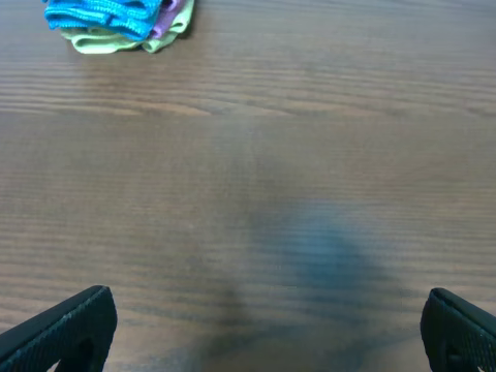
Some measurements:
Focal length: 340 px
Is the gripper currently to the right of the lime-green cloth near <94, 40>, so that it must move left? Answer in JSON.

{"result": true}

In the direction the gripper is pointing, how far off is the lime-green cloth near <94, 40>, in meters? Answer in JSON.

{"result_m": 0.304}

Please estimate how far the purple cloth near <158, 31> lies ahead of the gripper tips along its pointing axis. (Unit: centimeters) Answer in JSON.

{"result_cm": 30.6}

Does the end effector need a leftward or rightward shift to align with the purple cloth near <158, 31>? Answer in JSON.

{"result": "left"}

